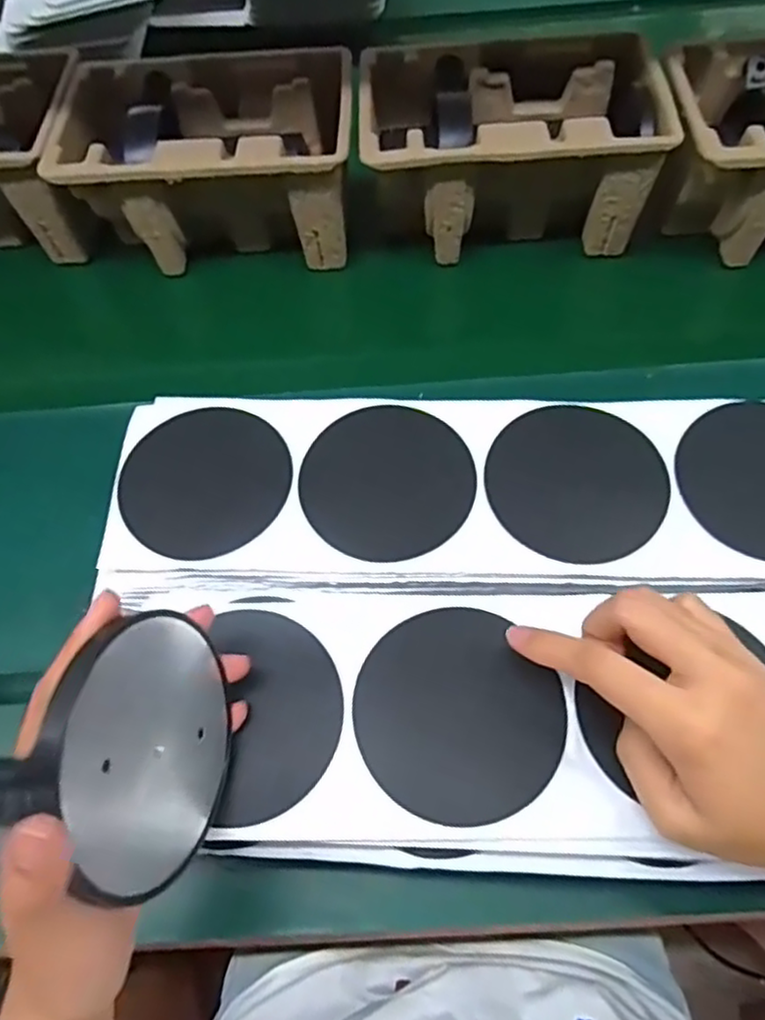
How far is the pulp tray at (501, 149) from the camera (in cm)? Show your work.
Endpoints: (357, 137), (683, 137)
Real span ≈ 26.5 cm
Span in pixels = 683 - 357 = 326 px
Focal length ≈ 670 px
Distance = focal length * real span / span in pixels = 670 * 26.5 / 326 = 54.5 cm
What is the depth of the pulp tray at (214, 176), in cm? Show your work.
Endpoints: (37, 166), (346, 166)
Real span ≈ 25.5 cm
Span in pixels = 346 - 37 = 309 px
Distance = focal length * real span / span in pixels = 670 * 25.5 / 309 = 55.3 cm
